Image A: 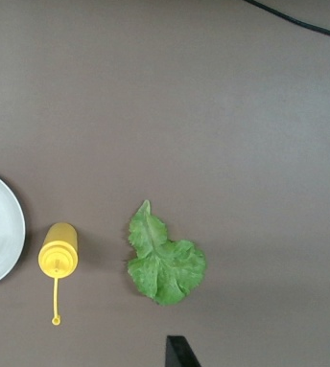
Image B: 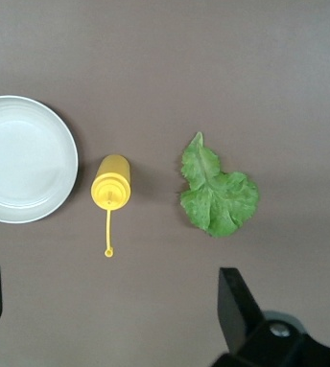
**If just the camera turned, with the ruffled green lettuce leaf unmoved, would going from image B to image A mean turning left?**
no

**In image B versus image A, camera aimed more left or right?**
left

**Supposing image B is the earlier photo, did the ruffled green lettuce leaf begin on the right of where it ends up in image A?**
yes

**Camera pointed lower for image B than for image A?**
yes

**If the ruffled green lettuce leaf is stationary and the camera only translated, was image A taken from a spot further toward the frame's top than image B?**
yes

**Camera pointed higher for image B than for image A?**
no

